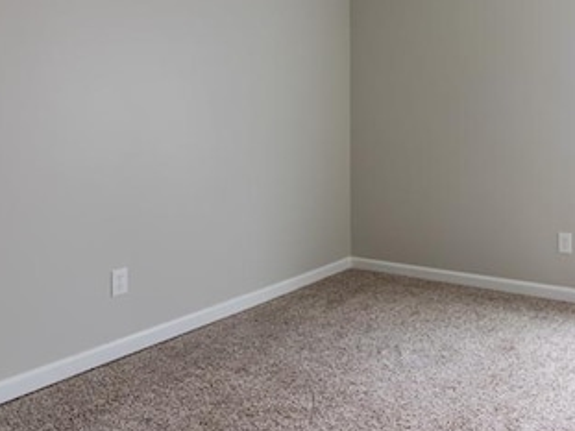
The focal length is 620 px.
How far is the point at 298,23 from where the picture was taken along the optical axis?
14.0 ft

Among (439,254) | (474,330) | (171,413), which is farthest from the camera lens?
(439,254)

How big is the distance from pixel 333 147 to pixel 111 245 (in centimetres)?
195

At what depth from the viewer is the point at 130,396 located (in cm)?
293

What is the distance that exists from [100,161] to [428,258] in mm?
2419

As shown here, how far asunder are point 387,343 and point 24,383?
5.51ft

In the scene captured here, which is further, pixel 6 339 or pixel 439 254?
pixel 439 254

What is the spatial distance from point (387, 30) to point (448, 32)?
0.51m

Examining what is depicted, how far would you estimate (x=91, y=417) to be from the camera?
9.05ft

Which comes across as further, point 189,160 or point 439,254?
point 439,254

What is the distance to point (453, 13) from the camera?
13.6 feet

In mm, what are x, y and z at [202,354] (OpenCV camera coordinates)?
(-408, 689, 3358)

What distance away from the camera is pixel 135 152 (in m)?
3.37

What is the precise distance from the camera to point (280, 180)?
424 centimetres

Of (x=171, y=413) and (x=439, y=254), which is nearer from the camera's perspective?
(x=171, y=413)

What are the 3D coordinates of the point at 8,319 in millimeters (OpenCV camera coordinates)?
(-1159, 424, 2944)

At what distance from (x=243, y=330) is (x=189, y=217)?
701mm

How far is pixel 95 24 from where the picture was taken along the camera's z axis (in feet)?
10.2

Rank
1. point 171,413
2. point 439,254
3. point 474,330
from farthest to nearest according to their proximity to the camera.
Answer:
point 439,254 > point 474,330 > point 171,413

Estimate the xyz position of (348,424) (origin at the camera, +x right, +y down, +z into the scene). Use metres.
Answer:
(0.25, 0.81, 2.52)

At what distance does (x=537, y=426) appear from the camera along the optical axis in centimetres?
238

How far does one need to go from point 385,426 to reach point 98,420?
3.73 feet

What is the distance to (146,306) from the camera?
3510 millimetres
